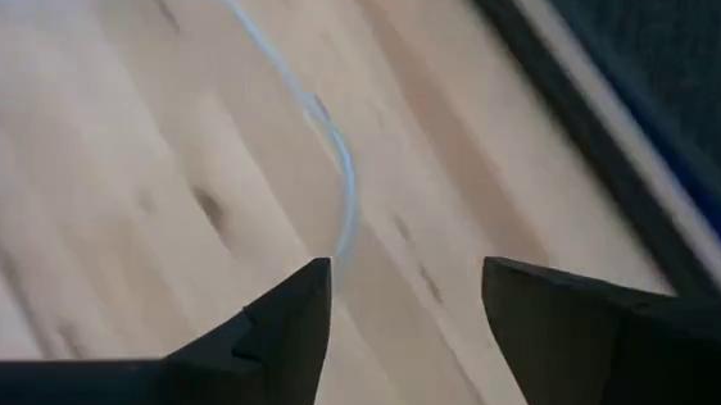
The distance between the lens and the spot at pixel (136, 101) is 289 mm.
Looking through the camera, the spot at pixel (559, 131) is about 279 mm away.
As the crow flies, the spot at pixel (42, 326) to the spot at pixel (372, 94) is 262 mm.
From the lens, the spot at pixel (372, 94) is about 287 mm away.
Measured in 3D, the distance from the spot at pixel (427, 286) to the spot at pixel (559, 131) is 138 mm.
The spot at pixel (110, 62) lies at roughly 294 mm from the camera.
